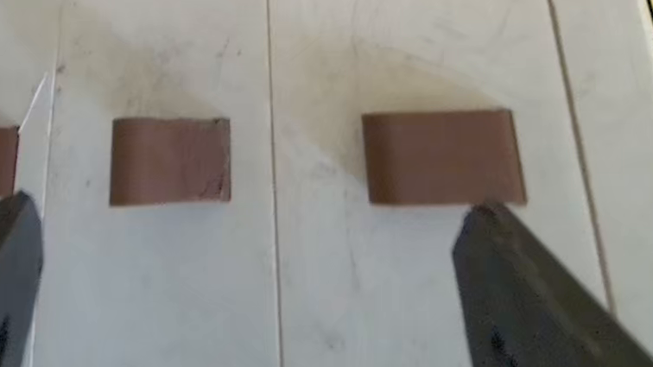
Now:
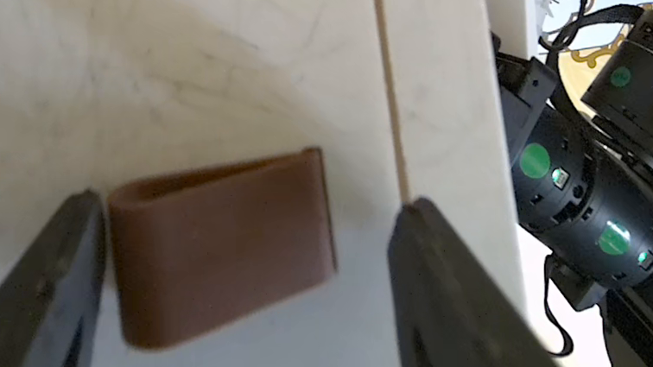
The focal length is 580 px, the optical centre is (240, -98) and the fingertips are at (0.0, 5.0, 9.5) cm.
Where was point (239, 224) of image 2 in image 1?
[449, 143]
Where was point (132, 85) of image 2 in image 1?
[378, 55]
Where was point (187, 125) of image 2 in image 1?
[413, 83]
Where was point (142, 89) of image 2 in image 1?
[384, 57]
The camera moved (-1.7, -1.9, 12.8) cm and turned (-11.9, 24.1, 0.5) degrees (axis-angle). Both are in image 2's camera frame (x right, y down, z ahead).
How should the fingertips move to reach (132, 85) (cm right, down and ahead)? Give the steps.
In image 1: (378, 55)
Lens distortion: small
Without the rotation = (378, 55) rotated by (11.9, -24.1, -0.5) degrees = (130, -71)
Shift in y = -71 − 85 = -156 px
Pixels from centre = -71 − (-98) = 27 px
Depth = (focal length × move down − pixels from centre × move ahead) ÷ shift = (580 × (-1.9) − 27 × 12.8) ÷ (-156) = (-1102 − 345.6) ÷ (-156) = -1447.6 ÷ (-156) = 9.3 cm
Right of the camera = (x − centre x) × depth ÷ focal length = (132 − 240) × 9.3 ÷ 580 = -1.7 cm
Down from the camera = (y − centre y) × depth ÷ focal length = (85 − (-98)) × 9.3 ÷ 580 = 2.9 cm
From the fingertips = (right, down, depth) − fingertips = (-1.7, 2.9, 9.3) − (0.0, 5.0, 9.5) = (-1.7, -2.1, -0.2) cm
Would the fingertips close on that exact spot? no
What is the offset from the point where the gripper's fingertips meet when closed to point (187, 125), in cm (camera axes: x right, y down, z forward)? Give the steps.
In image 1: (413, 83)
Lens distortion: small
Without the rotation = (413, 83) rotated by (11.9, -24.1, -0.5) degrees = (162, -49)
Shift in y = -49 − 125 = -174 px
Pixels from centre = -49 − (-98) = 49 px
Depth = (focal length × move down − pixels from centre × move ahead) ÷ shift = (580 × (-1.9) − 49 × 12.8) ÷ (-174) = (-1102 − 627.2) ÷ (-174) = -1729.2 ÷ (-174) = 9.9 cm
Right of the camera ≈ -0.9 cm
Down from the camera ≈ 3.6 cm
From the fingertips = (right, down, depth) − fingertips = (-0.9, 3.6, 9.9) − (0.0, 5.0, 9.5) = (-0.9, -1.4, 0.4) cm
Would the fingertips close on that exact spot? maybe
